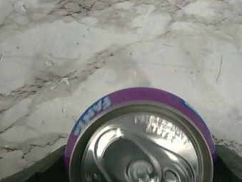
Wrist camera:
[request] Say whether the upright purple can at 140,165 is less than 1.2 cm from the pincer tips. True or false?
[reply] False.
